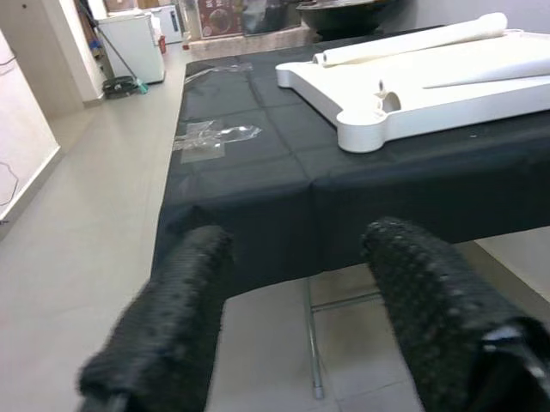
> From this vantage point, how far off is the point at <199, 218>?
The estimated depth of the point at <199, 218> from the camera is 326 mm.
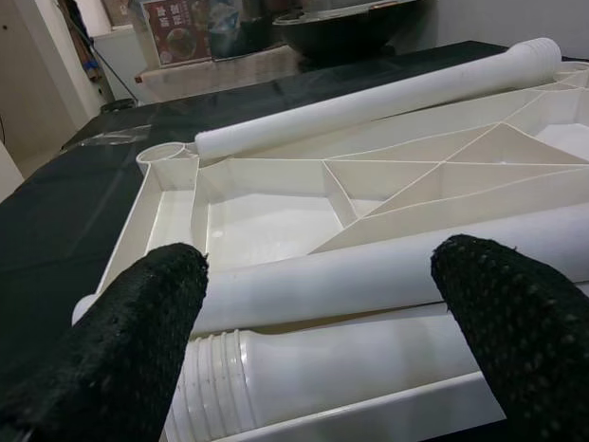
> From this vantage point, how far off is the point at <229, 432>?
The estimated depth of the point at <229, 432> from the camera is 130 mm.
